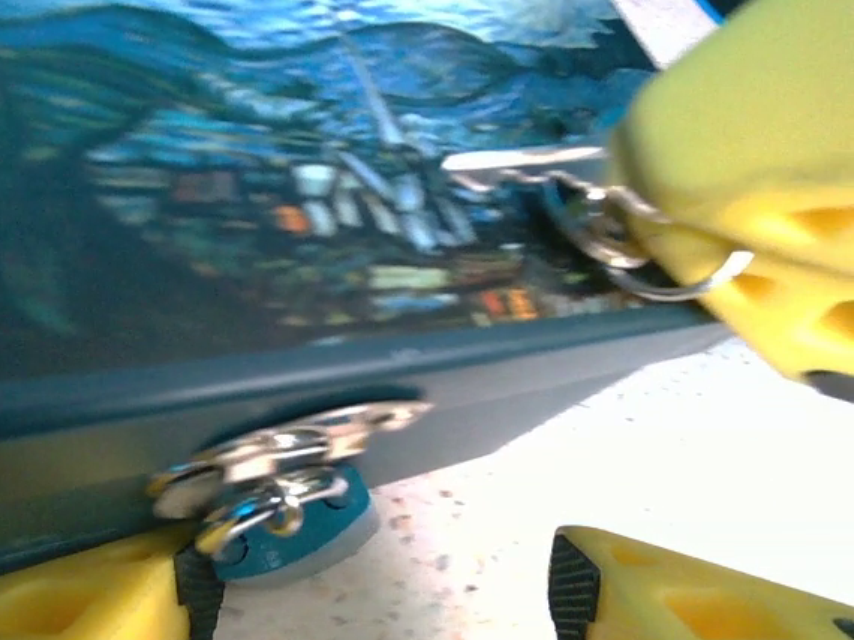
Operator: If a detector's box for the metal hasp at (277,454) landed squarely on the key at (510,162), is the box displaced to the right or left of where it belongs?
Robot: Right.
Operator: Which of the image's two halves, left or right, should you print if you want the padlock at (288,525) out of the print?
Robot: Right.
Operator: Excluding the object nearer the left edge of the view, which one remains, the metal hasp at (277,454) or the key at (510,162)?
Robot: The key.
